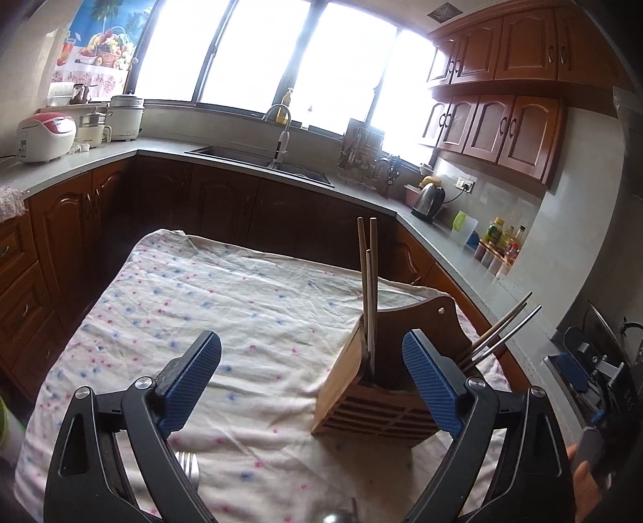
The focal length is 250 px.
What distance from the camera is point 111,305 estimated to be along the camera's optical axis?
0.278m

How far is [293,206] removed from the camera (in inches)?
47.45

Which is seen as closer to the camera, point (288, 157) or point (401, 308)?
point (401, 308)

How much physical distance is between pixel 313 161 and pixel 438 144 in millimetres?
872

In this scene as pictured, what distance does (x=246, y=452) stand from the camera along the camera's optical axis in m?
0.194

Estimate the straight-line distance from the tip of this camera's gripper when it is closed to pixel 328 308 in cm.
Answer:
32.3

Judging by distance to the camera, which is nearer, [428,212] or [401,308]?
[401,308]

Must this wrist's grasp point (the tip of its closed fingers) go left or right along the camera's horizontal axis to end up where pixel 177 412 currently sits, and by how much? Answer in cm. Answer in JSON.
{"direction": "left", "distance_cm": 4.6}

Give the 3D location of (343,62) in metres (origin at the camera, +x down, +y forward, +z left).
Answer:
(-1.530, 1.415, -0.258)

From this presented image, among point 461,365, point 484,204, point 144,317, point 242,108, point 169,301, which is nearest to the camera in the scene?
point 461,365

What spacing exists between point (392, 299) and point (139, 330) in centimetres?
49.6

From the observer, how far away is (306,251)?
4.402ft

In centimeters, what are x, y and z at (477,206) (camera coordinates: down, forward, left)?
(-36.7, 128.3, -106.7)

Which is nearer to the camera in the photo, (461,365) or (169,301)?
(461,365)

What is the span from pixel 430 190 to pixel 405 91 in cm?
99.8

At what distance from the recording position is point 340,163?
145.8 centimetres

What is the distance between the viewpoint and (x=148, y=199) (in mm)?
1102

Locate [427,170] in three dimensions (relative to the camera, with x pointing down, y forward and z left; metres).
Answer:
(-0.737, 1.708, -0.932)

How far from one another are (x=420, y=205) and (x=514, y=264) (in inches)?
27.07

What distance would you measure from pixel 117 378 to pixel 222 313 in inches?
7.45

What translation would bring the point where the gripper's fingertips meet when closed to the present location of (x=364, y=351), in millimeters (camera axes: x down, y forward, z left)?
(36, 59, -45)

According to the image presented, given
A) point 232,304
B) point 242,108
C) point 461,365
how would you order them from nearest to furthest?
1. point 461,365
2. point 232,304
3. point 242,108

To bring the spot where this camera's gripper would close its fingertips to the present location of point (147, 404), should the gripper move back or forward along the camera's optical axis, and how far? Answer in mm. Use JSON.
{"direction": "back", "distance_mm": 72}

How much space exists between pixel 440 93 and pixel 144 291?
1939 millimetres

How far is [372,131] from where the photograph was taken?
1.422m

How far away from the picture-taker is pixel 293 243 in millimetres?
1313

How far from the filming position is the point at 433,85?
1228 millimetres
